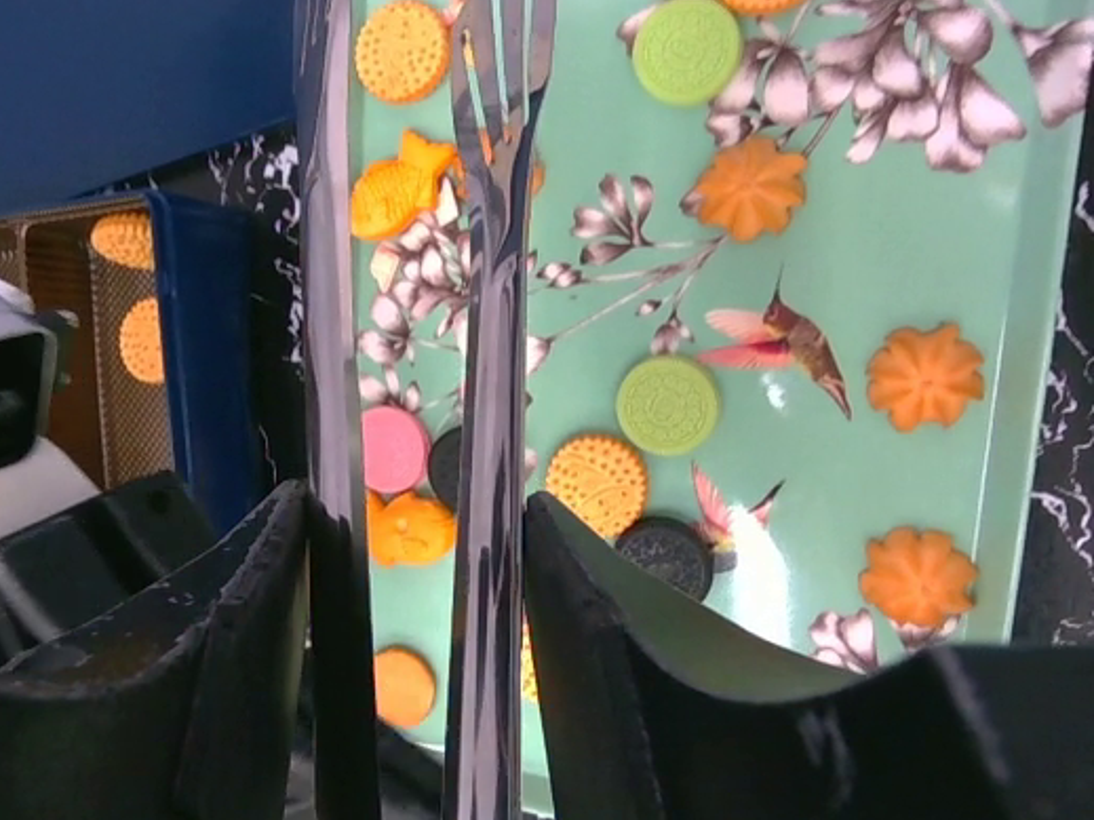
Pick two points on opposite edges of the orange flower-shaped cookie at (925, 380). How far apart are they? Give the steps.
Actual size: about 3.6 cm
Edges: (919, 331), (931, 421)
Size in pixels = sqrt((931 - 919)^2 + (421 - 331)^2) = 91 px
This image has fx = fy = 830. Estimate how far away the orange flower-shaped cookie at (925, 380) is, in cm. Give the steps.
Distance = focal length * actual size / size in pixels = 830 * 3.6 / 91 = 32.8 cm
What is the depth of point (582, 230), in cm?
37.8
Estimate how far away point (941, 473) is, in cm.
33.7
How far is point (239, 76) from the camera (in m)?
0.447
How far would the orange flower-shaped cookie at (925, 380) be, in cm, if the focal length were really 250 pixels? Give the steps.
Distance = focal length * actual size / size in pixels = 250 * 3.6 / 91 = 9.9 cm
